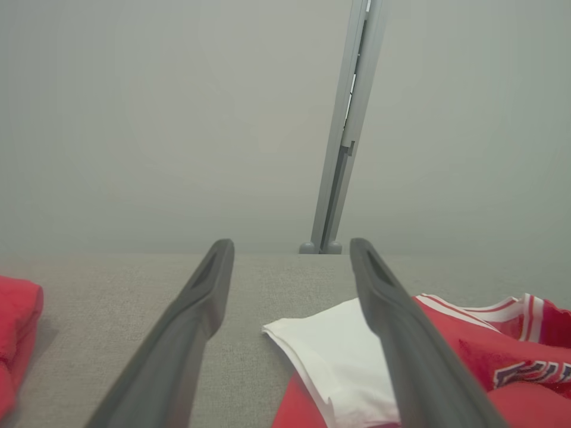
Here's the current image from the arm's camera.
Where along the depth axis is the point at (x=231, y=331), counting from the camera? Measure in m.
Approximately 0.267 m.
What is the Euclidean distance between the point at (x=264, y=156) and the point at (x=231, y=331)? Measure in m.
They're about 0.421 m apart.
which one closer to camera, the point at (x=272, y=273) or the point at (x=264, y=156)?
The point at (x=272, y=273).
I want to know how far the point at (x=518, y=346) is from the camera. Measure in m.
Approximately 0.225 m.
What's the 3D distance the point at (x=383, y=24) to the point at (x=44, y=333)? Measure in m.
approx 0.684 m
nearer the camera? the point at (x=27, y=69) or the point at (x=44, y=333)
The point at (x=44, y=333), by the look of it.
Tell me how far it is between the point at (x=27, y=69) and the point at (x=272, y=273). Measure in m.
My estimate is 0.547 m.
Where along the depth axis is the point at (x=383, y=24), counting from the camera? Measure in m.
Roughly 0.551 m.
